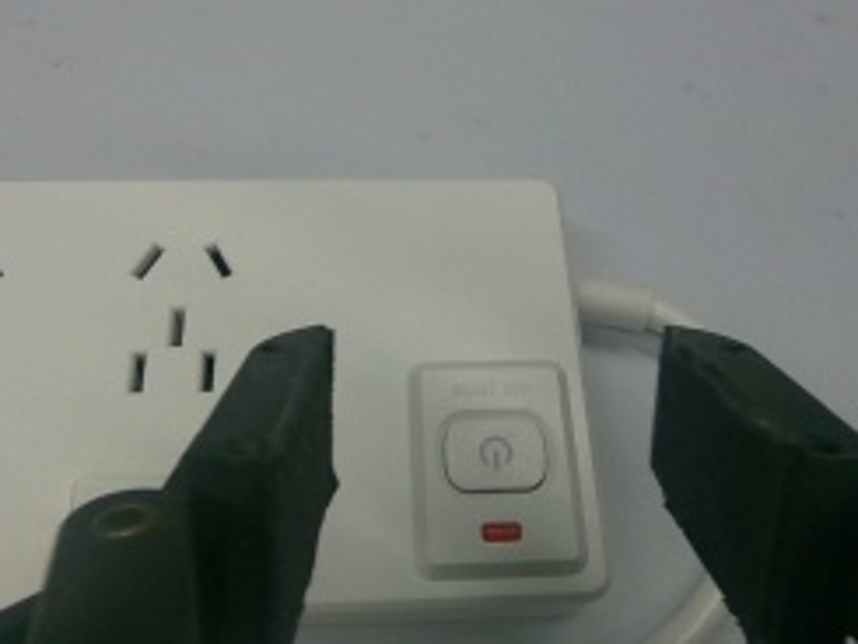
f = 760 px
- In standard image pixel coordinates, would the check x(the red light) > x(the strip) pass?
= yes
- With zero at the image's left edge, would a horizontal ruler reading at the red light exceed one at the strip?
= yes
